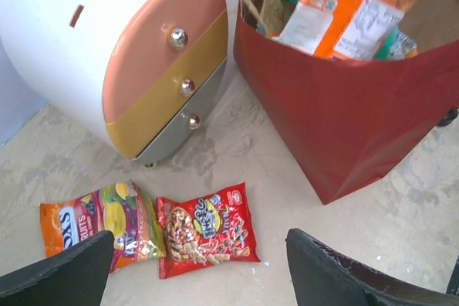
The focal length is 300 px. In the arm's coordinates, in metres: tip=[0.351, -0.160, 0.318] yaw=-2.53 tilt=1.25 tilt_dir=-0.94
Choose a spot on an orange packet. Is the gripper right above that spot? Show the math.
Orange packet: pixel (325, 28)
Where the gripper would land: (216, 289)
Gap right in the picture ≈ 0.134 m
Gap up in the picture ≈ 0.273 m
Picture right, in the arm's axes = (cos(yaw), sin(yaw)) = (cos(-2.53), sin(-2.53)) = (-0.819, -0.574)
Picture up, in the arm's axes = (-sin(yaw), cos(yaw)) = (0.574, -0.819)
Move = gap right × picture right + gap up × picture up = 0.134 × (-0.819, -0.574) + 0.273 × (0.574, -0.819) = (0.047, -0.301) m
Target = tip + move = (0.351, -0.160) + (0.047, -0.301) = (0.398, -0.461) m
Distance to move = √(0.047² + (-0.301)²) = 0.305 m
Lined up (within 0.02 m)? 0.305 ≥ 0.02, so no
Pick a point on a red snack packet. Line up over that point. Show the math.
Red snack packet: pixel (207, 229)
Where the gripper would land: (216, 289)
Gap right in the picture ≈ -0.011 m
Gap up in the picture ≈ 0.075 m
Picture right, in the arm's axes = (cos(yaw), sin(yaw)) = (cos(-2.53), sin(-2.53)) = (-0.819, -0.574)
Picture up, in the arm's axes = (-sin(yaw), cos(yaw)) = (0.574, -0.819)
Move = gap right × picture right + gap up × picture up = -0.011 × (-0.819, -0.574) + 0.075 × (0.574, -0.819) = (0.052, -0.055) m
Target = tip + move = (0.351, -0.160) + (0.052, -0.055) = (0.403, -0.215) m
Distance to move = √(0.052² + (-0.055)²) = 0.076 m
Lined up before the move (within 0.02 m)? 0.076 ≥ 0.02, so no
